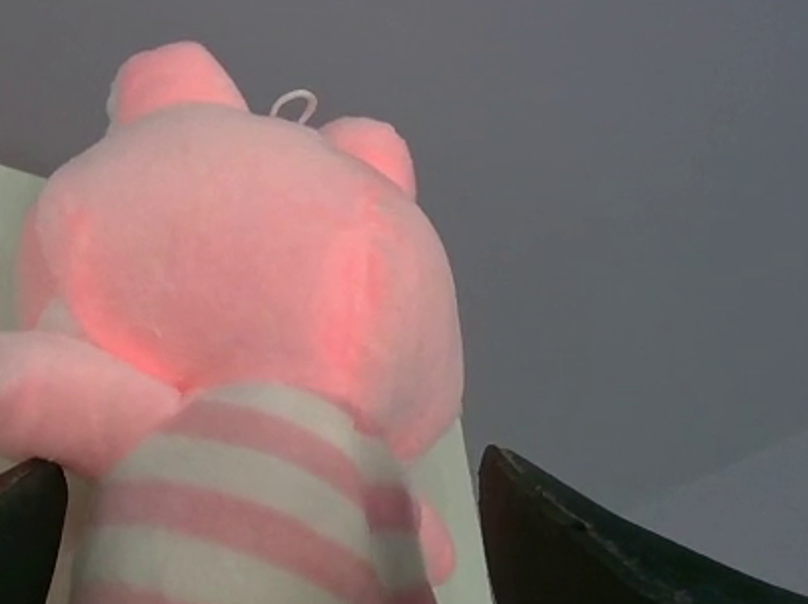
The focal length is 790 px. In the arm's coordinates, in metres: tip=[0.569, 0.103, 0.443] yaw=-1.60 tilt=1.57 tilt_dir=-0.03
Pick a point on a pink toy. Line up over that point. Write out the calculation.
Pink toy: at (234, 353)
Where the gripper would land: (269, 470)
Gap right in the image ~ -0.016 m
Gap up in the image ~ 0.007 m
Image right, in the arm's axes = (cos(yaw), sin(yaw)) = (cos(-1.60), sin(-1.60)) = (-0.029, -1.000)
Image up, in the arm's axes = (-sin(yaw), cos(yaw)) = (1.000, -0.029)
Move = gap right * image right + gap up * image up = -0.016 * (-0.029, -1.000) + 0.007 * (1.000, -0.029) = (0.007, 0.016) m
Target = tip + move = (0.569, 0.103) + (0.007, 0.016) = (0.576, 0.119) m
Distance to move = sqrt(0.007**2 + 0.016**2) = 0.017 m
Lined up before the move (within 0.02 m)? 0.017 < 0.02, so yes
